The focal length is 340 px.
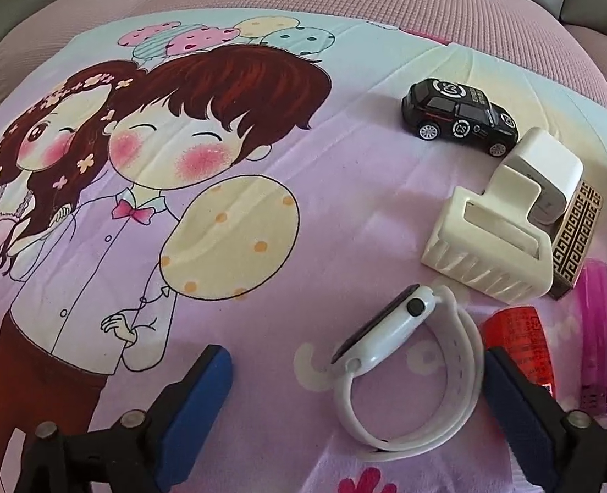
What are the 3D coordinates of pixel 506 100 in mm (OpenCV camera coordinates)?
(143, -109, 196)

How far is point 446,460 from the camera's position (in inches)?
3.72

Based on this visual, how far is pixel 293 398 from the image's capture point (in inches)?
4.35

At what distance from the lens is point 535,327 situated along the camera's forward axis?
4.19 inches

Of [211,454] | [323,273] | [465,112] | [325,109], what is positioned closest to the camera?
[211,454]

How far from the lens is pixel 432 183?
0.156m

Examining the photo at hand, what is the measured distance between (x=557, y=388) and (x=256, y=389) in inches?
4.89

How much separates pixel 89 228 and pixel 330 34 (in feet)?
0.753

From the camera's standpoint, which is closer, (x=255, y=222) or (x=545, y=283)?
(x=545, y=283)

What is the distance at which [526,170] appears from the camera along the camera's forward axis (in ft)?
0.453

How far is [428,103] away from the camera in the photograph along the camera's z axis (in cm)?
15.9

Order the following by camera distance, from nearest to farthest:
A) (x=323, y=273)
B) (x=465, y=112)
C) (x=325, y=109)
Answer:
(x=323, y=273)
(x=465, y=112)
(x=325, y=109)

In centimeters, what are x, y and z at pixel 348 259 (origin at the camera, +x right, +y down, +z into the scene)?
(1.9, 0.5, 13.8)

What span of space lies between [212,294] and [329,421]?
0.066 metres

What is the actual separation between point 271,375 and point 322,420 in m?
0.024

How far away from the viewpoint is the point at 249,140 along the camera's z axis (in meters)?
0.172

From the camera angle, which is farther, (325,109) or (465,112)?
(325,109)

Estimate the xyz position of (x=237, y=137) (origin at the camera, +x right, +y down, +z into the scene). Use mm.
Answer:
(-37, -59, 174)

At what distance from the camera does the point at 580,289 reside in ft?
0.404

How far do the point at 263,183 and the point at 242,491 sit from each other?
131 mm

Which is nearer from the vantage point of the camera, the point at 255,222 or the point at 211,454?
the point at 211,454

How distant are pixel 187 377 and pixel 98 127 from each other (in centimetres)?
18.4

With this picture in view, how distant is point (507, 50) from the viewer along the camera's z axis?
0.276 m
